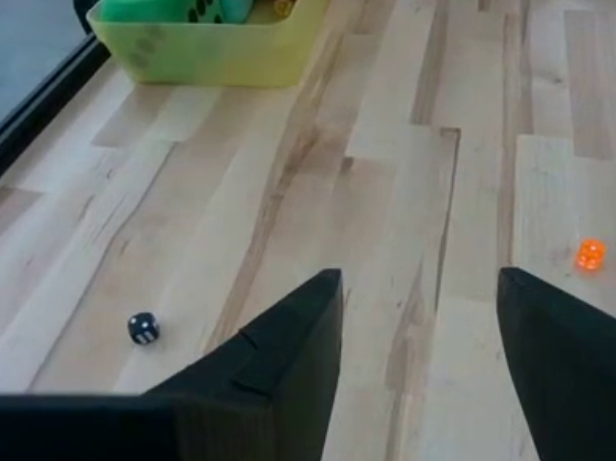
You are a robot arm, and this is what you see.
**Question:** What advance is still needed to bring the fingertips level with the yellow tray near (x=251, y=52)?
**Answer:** It's 35.3 cm.

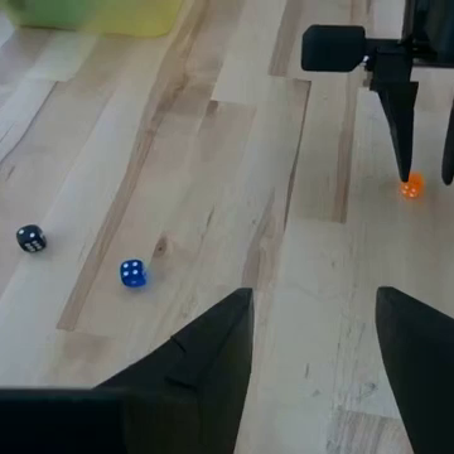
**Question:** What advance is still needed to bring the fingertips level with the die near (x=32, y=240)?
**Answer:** It's 15.8 cm.

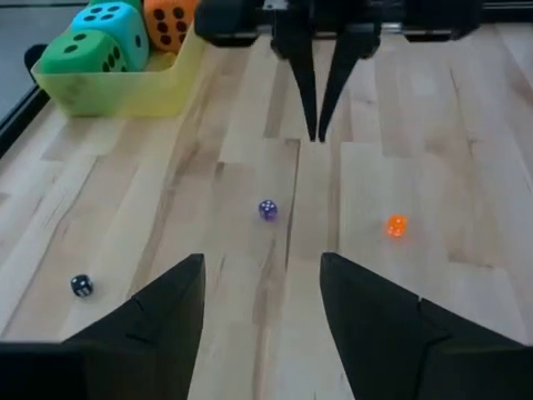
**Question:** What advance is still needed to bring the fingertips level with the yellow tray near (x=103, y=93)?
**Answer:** It's 36.4 cm.

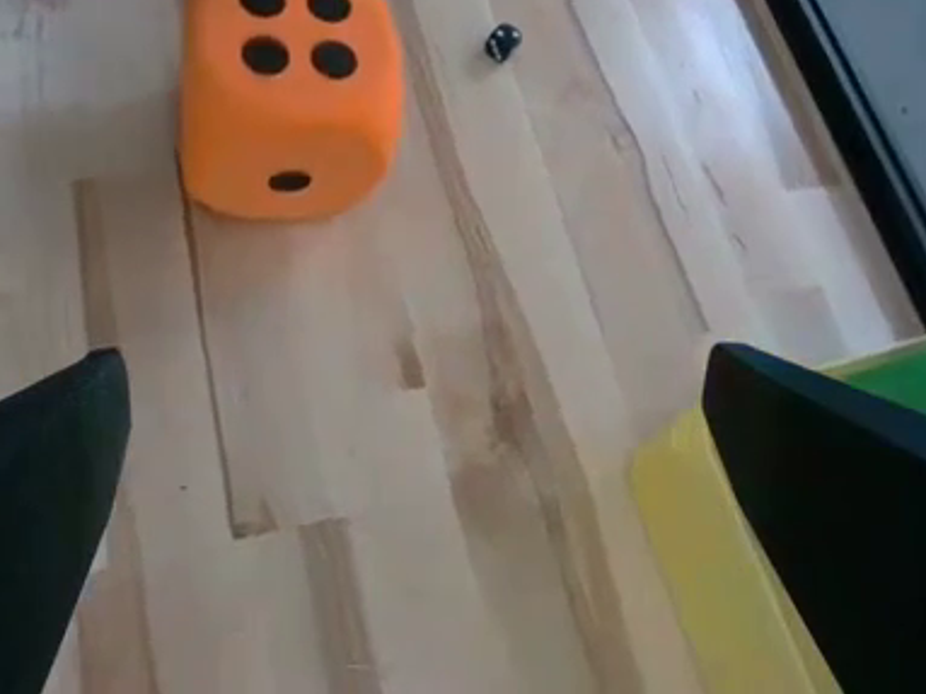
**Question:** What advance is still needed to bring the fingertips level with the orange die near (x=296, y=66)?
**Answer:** It's 17.2 cm.

